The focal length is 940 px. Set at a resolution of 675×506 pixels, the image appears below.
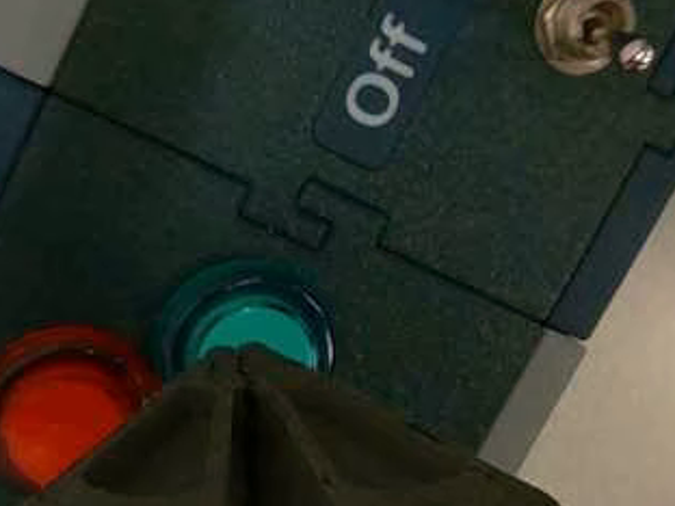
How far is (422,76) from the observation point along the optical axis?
163 millimetres

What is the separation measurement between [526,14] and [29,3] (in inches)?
3.30

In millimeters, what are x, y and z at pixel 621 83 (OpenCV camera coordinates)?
(49, -30, 174)

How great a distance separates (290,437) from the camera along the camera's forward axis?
10.4cm

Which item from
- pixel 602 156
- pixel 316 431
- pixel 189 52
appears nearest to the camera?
pixel 316 431

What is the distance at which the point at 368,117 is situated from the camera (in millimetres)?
162

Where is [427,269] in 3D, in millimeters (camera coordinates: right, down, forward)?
(15, 3, 173)

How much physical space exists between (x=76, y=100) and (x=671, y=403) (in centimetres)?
21.9

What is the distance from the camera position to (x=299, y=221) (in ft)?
0.537

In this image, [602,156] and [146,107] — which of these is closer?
[146,107]

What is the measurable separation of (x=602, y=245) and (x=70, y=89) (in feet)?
0.328

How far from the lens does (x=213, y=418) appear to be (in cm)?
10.8

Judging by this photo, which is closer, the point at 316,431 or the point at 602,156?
the point at 316,431

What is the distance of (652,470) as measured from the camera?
306mm

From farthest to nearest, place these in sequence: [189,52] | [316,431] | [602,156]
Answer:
[602,156] > [189,52] > [316,431]

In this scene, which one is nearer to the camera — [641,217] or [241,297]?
[241,297]

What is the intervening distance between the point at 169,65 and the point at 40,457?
6.9 centimetres

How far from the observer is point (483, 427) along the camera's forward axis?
0.603ft

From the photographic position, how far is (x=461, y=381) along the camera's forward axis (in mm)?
180

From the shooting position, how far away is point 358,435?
103mm

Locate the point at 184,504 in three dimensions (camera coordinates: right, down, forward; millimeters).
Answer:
(-14, 23, 86)

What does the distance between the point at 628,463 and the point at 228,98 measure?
0.201m

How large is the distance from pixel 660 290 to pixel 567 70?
0.451 feet
